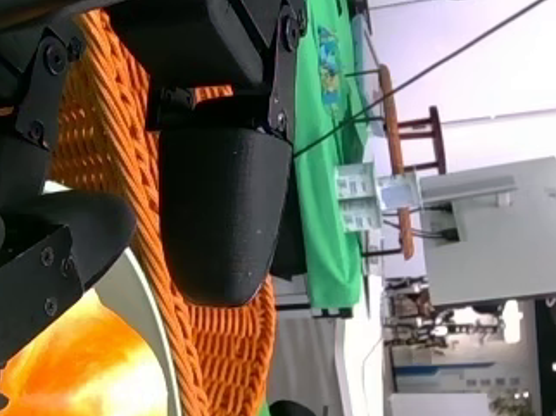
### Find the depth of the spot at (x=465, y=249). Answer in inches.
55.3 inches

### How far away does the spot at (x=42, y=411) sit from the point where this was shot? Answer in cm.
14.6 centimeters

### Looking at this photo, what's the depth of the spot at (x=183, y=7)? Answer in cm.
11.4 centimeters

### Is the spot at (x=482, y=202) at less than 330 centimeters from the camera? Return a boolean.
True

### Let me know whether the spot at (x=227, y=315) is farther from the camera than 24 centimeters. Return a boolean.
True

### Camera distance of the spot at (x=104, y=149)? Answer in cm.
28.2 centimeters

